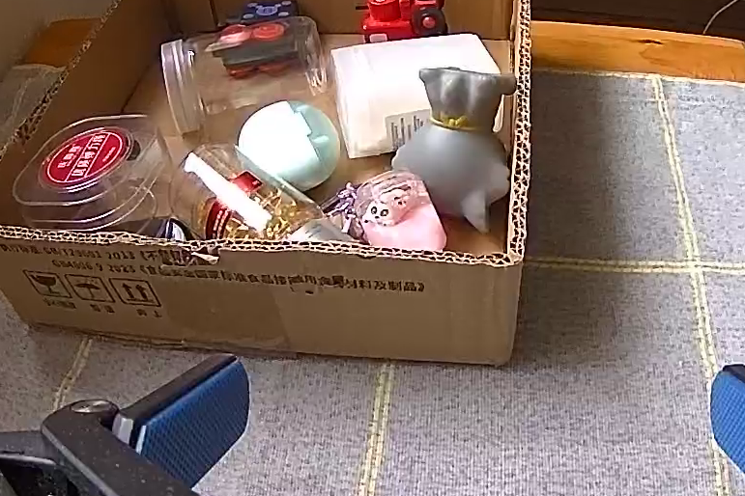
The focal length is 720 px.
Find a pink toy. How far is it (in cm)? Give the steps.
Pixel: (400, 213)
Edge pixels: (356, 208), (436, 211)
Size in the image = √((436 - 356)² + (211 - 208)²) = 80 px
Physical size ≈ 3.7 cm
Distance from the camera = focal length × physical size / size in the image = 720 × 3.7 / 80 = 33.3 cm
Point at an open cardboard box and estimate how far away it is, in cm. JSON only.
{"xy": [274, 299], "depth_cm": 28.3}
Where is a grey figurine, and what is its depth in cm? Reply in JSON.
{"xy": [457, 140], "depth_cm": 32.9}
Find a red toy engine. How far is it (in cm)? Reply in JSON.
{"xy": [405, 10], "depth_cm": 41.3}
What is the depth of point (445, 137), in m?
0.330
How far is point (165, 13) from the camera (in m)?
0.456
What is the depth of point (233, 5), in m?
0.460
